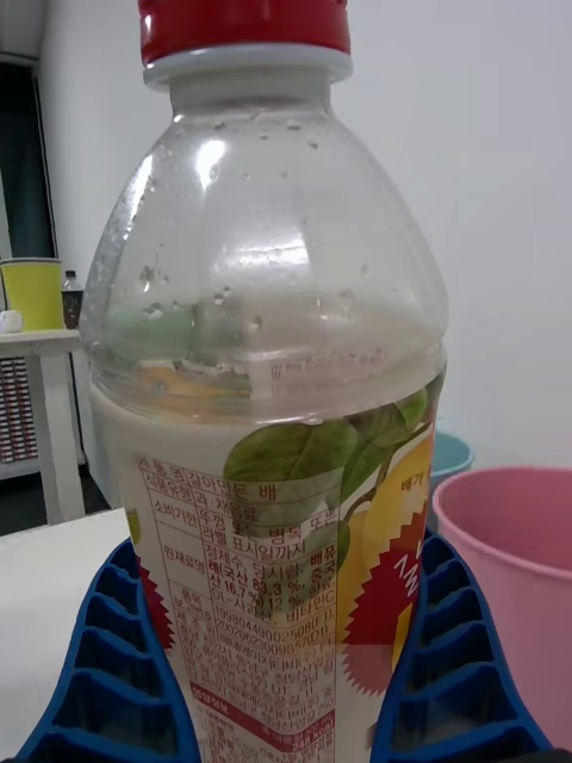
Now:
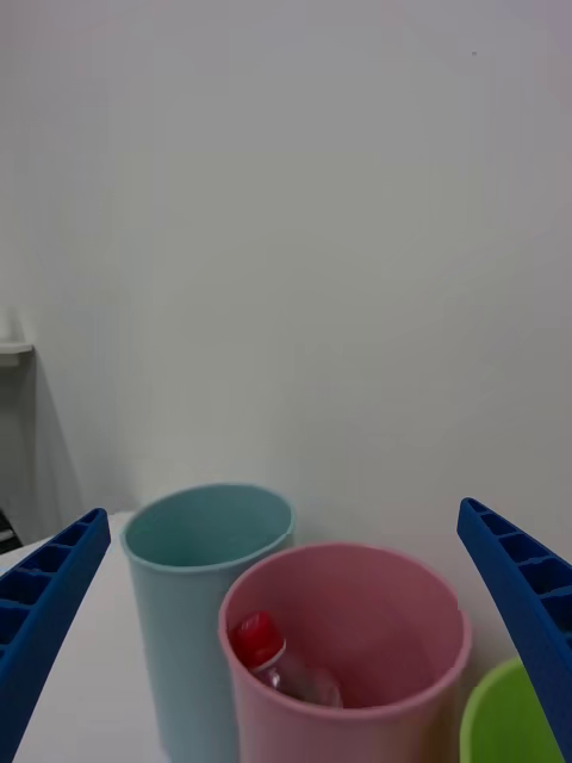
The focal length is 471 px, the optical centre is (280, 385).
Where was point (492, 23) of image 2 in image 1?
out of view
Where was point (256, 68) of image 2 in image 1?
[438, 9]
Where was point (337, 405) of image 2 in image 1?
[510, 343]
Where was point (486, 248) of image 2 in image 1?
out of view
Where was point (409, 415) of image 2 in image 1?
out of view
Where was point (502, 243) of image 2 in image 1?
out of view
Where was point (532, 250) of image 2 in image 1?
out of view
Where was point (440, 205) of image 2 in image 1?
out of view
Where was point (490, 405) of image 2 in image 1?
out of view
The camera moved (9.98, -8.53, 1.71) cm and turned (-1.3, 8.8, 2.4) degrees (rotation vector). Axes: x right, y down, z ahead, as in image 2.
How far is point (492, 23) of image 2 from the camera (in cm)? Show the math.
Match in image 1: out of view, so can't triangulate
Estimated depth ≈ 32.6 cm
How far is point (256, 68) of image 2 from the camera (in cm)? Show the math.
Match in image 1: (438, 9)
Lens distortion: too large to triangulate
Estimated depth ≈ 49.0 cm
